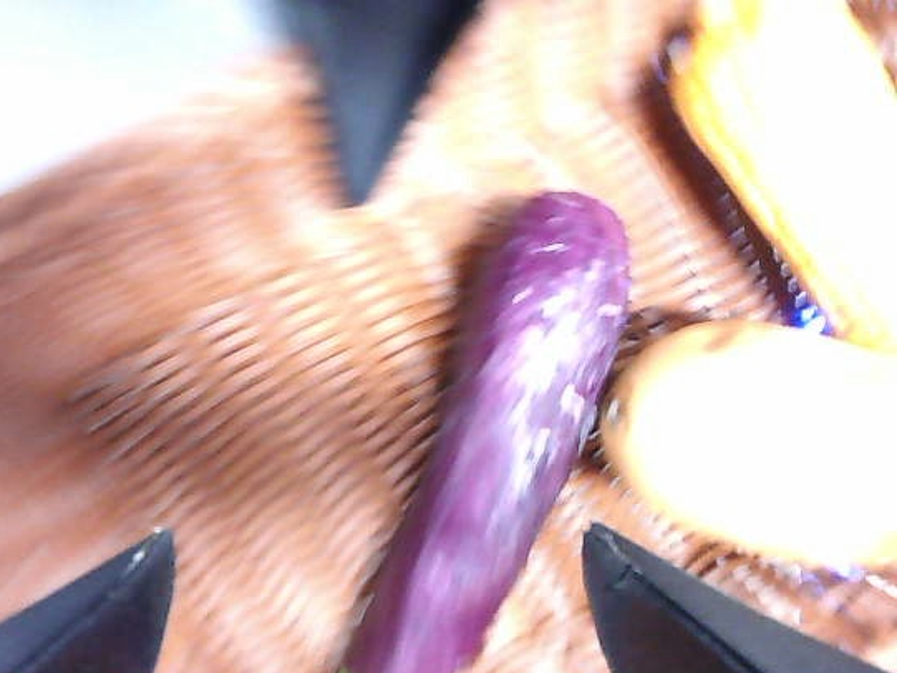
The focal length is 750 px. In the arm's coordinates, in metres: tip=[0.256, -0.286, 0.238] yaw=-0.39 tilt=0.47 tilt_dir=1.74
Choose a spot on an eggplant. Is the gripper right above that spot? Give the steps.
Eggplant: at (509, 446)
Spot straight below the gripper: (434, 516)
Error right in the picture ≈ 0.018 m
Error up in the picture ≈ 0.017 m
Picture right, in the arm's axes = (cos(yaw), sin(yaw)) = (cos(-0.39), sin(-0.39)) = (0.925, -0.380)
Picture up, in the arm's axes = (-sin(yaw), cos(yaw)) = (0.380, 0.925)
Move = error right × picture right + error up × picture up = 0.018 × (0.925, -0.380) + 0.017 × (0.380, 0.925) = (0.023, 0.009) m
New position = tip + move = (0.256, -0.286) + (0.023, 0.009) = (0.279, -0.277) m
Length of the move = √(0.023² + 0.009²) = 0.025 m
Lined up (within 0.02 m)? 0.025 ≥ 0.02, so no
